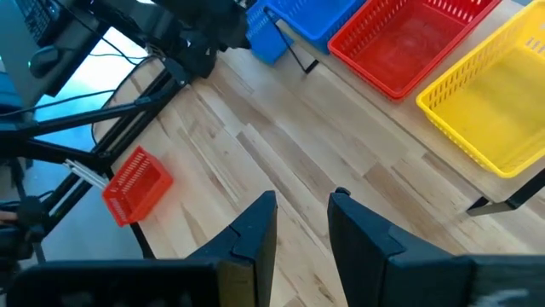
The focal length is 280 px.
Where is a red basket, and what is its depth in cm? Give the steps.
Location: (140, 182)
Endpoints: (114, 216), (157, 161)
Size in pixels = sqrt((157 - 114)^2 + (216 - 161)^2) = 70 px
True size ≈ 15.5 cm
Distance = focal length * true size / size in pixels = 280 * 15.5 / 70 = 62.0 cm
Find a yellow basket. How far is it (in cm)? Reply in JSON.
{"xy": [483, 102], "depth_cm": 31.1}
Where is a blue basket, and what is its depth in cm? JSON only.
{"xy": [317, 17], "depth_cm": 42.7}
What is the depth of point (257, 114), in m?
0.607
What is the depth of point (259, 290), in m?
0.062
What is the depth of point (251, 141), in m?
0.595
